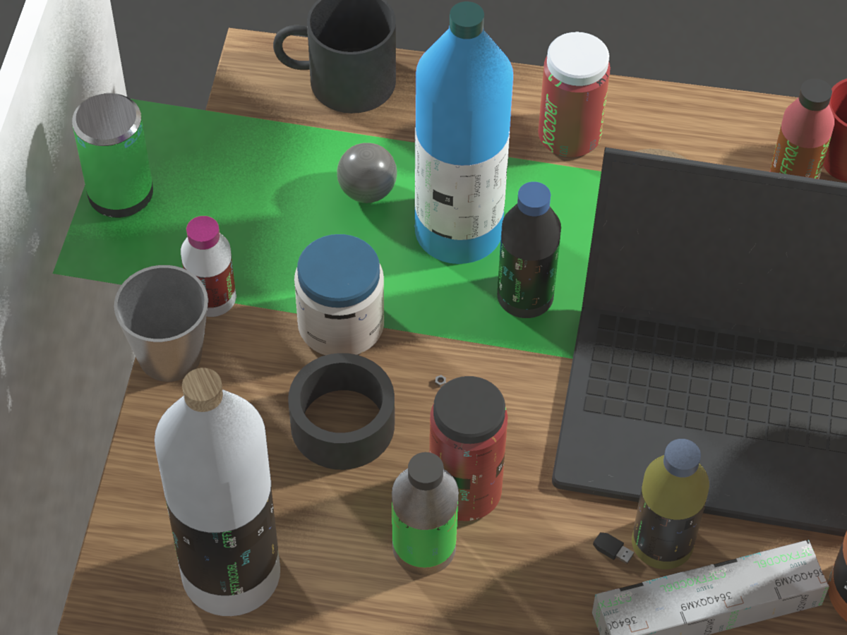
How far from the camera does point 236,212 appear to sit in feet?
6.565

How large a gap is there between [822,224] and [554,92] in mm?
312

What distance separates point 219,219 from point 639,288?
1.407 ft

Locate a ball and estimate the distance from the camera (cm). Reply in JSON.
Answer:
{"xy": [366, 173], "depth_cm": 196.3}

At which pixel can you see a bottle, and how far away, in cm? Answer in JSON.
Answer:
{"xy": [210, 263], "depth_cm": 186.3}

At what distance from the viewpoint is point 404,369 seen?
1.897 meters

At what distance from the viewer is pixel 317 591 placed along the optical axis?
5.788 feet

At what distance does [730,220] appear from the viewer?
183.0 centimetres

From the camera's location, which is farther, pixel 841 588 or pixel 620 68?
pixel 620 68

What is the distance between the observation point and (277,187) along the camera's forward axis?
6.626 feet

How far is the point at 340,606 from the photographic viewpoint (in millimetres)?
1756

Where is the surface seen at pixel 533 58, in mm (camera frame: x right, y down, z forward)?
(170, -400, 3079)

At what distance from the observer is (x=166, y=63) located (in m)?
3.067

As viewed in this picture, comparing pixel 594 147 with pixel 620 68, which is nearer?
pixel 594 147

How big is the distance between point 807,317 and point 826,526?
0.210 metres

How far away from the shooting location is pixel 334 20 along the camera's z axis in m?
2.080

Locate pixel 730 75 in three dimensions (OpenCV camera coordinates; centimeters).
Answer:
(47.2, -37.3, 306.3)

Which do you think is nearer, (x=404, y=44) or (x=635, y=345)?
(x=635, y=345)

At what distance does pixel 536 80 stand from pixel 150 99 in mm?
1069
